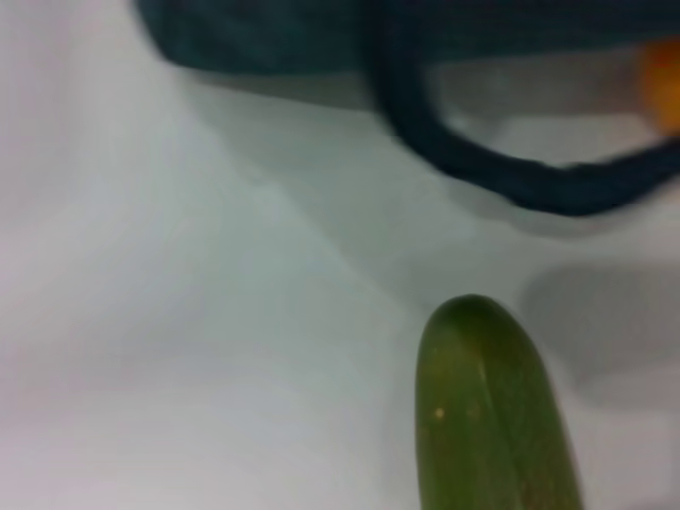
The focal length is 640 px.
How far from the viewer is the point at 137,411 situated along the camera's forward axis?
23.6 cm

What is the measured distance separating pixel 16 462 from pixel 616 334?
22.2cm

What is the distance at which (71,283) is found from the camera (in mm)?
239

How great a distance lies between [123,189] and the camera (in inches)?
9.48

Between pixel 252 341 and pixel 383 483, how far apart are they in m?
0.070

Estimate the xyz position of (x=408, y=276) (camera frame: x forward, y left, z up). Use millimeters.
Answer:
(237, -23, -7)

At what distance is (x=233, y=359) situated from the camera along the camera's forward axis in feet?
0.778

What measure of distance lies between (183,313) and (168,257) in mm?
22

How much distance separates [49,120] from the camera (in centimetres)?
24.3

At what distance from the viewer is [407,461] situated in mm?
233

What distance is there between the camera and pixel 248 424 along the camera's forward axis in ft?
0.772

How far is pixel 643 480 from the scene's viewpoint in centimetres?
23.1

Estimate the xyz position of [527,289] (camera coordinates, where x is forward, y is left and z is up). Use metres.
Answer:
(0.236, -0.066, -0.012)

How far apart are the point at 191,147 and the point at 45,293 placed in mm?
76

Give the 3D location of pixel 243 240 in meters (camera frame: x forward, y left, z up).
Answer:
(0.239, 0.038, 0.006)

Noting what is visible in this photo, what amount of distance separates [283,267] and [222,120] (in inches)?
2.34

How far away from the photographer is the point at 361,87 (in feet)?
0.785

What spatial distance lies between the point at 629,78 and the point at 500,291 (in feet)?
0.305
